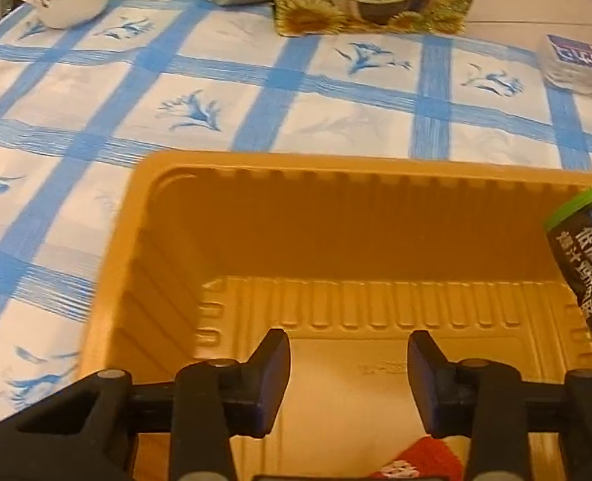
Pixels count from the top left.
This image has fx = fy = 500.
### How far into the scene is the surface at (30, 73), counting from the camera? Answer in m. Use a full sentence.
Judging by eye, the surface at (30, 73) is 0.401 meters from the camera.

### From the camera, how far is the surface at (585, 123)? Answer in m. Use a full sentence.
The picture puts the surface at (585, 123) at a depth of 0.370 meters.

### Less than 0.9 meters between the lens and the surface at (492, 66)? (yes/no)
yes

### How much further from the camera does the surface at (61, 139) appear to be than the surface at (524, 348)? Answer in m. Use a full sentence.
The depth of the surface at (61, 139) minus the depth of the surface at (524, 348) comes out to 0.097 meters.

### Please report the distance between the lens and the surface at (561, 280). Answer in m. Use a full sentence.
The distance from the camera to the surface at (561, 280) comes out to 0.269 meters.

